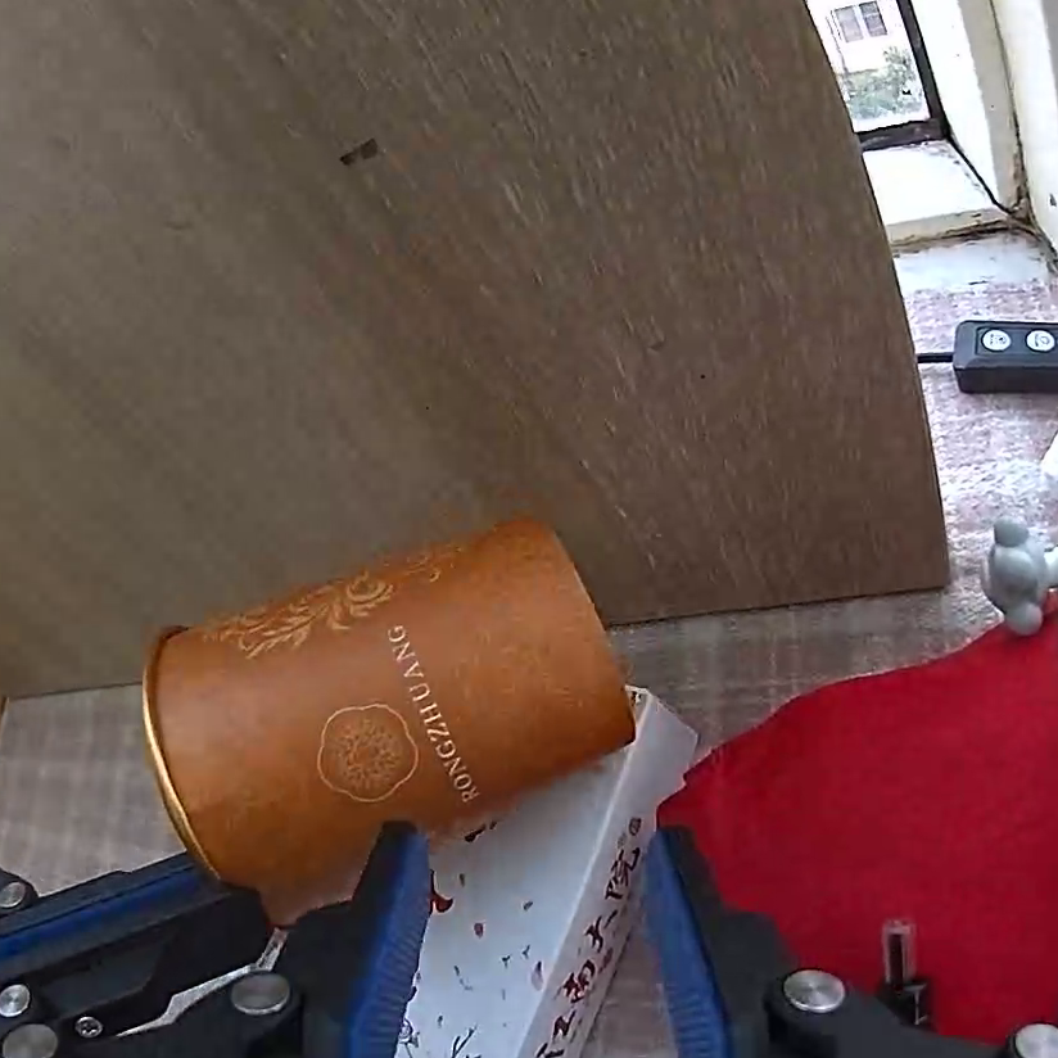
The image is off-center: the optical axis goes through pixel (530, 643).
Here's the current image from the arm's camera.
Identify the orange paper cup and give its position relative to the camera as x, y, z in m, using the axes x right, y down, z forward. (-0.019, 0.009, 0.135)
